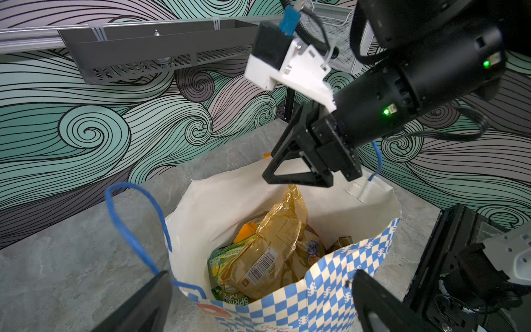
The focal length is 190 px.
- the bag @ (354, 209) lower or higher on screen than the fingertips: Higher.
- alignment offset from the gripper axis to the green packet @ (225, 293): 2 inches to the left, 10 inches down.
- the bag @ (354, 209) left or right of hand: Right.
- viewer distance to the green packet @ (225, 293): 13 inches.
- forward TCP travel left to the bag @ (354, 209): 8 inches.
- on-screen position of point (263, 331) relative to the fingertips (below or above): Below.
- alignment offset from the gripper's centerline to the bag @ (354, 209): 6 inches to the right, 4 inches down.
